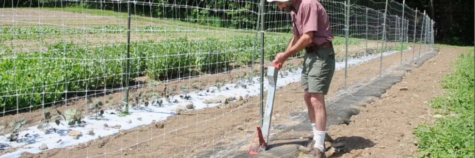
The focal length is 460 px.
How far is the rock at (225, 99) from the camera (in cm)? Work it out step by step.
Endpoints: (215, 97), (234, 98)
True size ≈ 27.9 cm
Size in the image = sqrt((234 - 215)^2 + (98 - 97)^2) = 19 px
Depth = focal length * true size / size in the image = 460 * 27.9 / 19 = 675.5 cm
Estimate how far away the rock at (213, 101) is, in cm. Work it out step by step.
Endpoints: (202, 101), (220, 100)
True size ≈ 26.1 cm
Size in the image = sqrt((220 - 202)^2 + (101 - 100)^2) = 18 px
Depth = focal length * true size / size in the image = 460 * 26.1 / 18 = 667.0 cm
